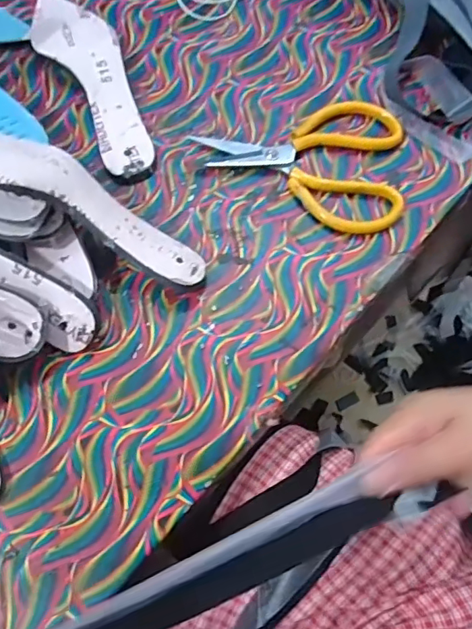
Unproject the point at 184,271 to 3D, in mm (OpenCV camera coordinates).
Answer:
(-39, -33, 398)

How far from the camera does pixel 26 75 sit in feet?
1.667

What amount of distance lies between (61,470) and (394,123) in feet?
1.332

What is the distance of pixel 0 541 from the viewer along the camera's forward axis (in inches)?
13.51

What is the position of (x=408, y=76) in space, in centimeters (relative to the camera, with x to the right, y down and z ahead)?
(16.9, -23.0, 50.3)

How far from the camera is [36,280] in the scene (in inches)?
14.76

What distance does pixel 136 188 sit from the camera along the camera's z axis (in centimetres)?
45.6

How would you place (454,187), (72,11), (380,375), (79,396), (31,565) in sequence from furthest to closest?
(380,375) → (72,11) → (454,187) → (79,396) → (31,565)

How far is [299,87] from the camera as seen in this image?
500mm

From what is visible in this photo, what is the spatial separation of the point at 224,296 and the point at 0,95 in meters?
0.257

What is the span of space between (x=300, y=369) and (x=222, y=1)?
0.397 m

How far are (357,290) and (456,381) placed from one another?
775mm

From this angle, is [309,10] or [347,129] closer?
[347,129]

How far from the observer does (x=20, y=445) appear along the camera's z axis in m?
0.369

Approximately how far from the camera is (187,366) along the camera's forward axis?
39.0 centimetres

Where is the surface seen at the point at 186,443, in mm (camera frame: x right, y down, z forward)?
(-36, 95, 367)

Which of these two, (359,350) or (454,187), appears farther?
(359,350)

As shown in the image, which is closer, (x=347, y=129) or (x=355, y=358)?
(x=347, y=129)

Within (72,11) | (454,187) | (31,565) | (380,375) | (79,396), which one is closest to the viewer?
(31,565)

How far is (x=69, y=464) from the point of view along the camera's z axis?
36.2cm

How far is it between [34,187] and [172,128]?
0.533ft

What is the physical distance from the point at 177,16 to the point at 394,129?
252 mm

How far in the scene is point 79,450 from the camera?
366 mm
